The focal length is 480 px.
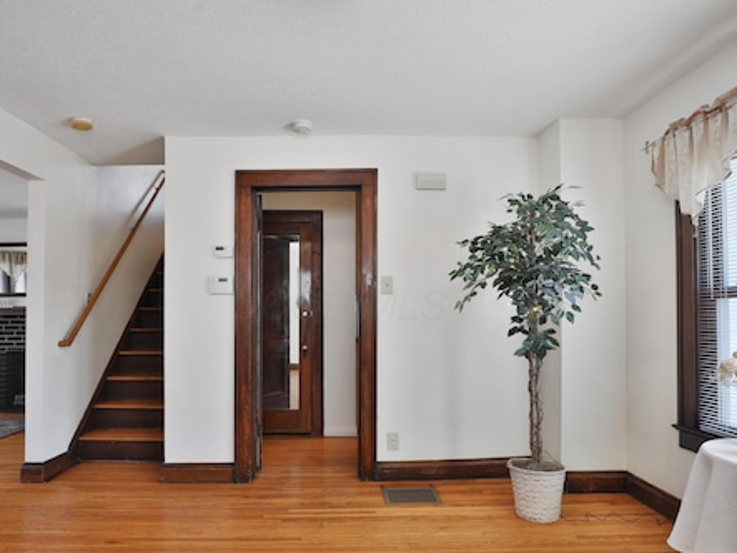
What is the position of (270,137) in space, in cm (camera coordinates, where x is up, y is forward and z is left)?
(99, 348, 71)

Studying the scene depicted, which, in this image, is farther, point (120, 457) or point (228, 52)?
point (120, 457)

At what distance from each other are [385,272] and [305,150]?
104 centimetres

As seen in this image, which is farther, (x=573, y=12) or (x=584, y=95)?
(x=584, y=95)

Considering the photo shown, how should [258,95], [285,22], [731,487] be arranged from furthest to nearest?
1. [258,95]
2. [285,22]
3. [731,487]

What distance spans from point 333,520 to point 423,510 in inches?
21.9

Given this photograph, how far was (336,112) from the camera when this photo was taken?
3.12 metres

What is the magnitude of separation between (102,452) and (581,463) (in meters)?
3.55

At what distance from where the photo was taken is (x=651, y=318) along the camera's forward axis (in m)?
3.03

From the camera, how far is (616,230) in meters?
3.30

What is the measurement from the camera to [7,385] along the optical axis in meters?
5.77

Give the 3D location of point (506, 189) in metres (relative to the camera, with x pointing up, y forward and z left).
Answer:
(0.62, 3.59, -0.98)

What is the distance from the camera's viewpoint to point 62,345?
340 centimetres

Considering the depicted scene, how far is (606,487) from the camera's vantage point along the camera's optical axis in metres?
3.18

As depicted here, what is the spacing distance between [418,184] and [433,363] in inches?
50.5

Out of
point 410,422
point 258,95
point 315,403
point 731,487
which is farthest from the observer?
point 315,403

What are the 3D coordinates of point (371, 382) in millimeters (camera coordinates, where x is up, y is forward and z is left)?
(-756, 3401, -16)

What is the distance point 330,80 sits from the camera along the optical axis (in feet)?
8.88

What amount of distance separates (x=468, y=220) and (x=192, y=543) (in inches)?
105

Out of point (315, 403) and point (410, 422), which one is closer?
point (410, 422)

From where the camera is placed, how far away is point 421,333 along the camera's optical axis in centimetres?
345

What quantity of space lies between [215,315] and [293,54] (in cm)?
180

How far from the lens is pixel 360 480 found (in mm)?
3342
